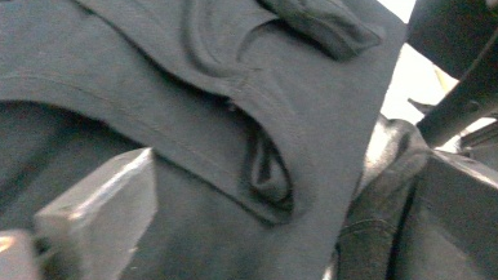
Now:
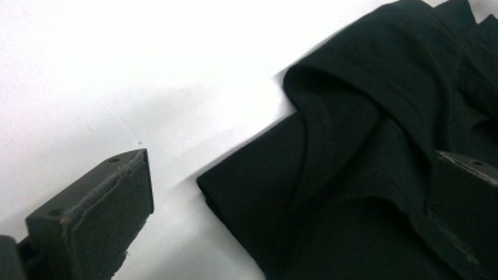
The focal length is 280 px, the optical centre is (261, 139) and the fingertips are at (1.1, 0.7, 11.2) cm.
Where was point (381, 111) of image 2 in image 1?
[81, 9]
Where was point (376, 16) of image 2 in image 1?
out of view
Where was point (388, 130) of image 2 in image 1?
[85, 28]
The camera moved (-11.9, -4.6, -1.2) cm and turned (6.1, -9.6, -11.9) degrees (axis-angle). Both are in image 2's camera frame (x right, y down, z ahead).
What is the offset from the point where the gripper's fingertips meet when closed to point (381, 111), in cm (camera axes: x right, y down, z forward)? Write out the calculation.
Match in image 1: (81, 9)
Lens distortion: small
Without the rotation = (81, 9) rotated by (-6.1, 9.6, 11.9) degrees = (171, 27)
Disparity in x = 171 - 381 = -210 px
Pixels from centre = 171 - 261 = -90 px
Depth = (focal length * move right - pixels from centre * move ahead) / disparity = (280 * (-11.9) - (-90) * (-1.2)) / (-210) = (-3332 - 108) / (-210) = -3440 / (-210) = 16.4 cm
Right of the camera = (x - centre x) * depth / focal length = (381 - 261) * 16.4 / 280 = 7.0 cm
Down from the camera = (y - centre y) * depth / focal length = (111 - 139) * 16.4 / 280 = -1.6 cm
From the fingertips = (right, down, depth) - fingertips = (7.0, -1.6, 16.4) - (1.1, 0.7, 11.2) = (5.9, -2.3, 5.2) cm
Between the fingers? no
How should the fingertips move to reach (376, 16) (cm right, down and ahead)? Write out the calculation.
Match in image 1: out of view, so can't triangulate
Depth ≈ 21.6 cm
Right of the camera = (x - centre x) * depth / focal length = (376 - 261) * 21.6 / 280 = 8.9 cm
Down from the camera = (y - centre y) * depth / focal length = (16 - 139) * 21.6 / 280 = -9.5 cm
From the fingertips = (right, down, depth) - fingertips = (8.9, -9.5, 21.6) - (1.1, 0.7, 11.2) = (7.8, -10.2, 10.4) cm
Between the fingers? no
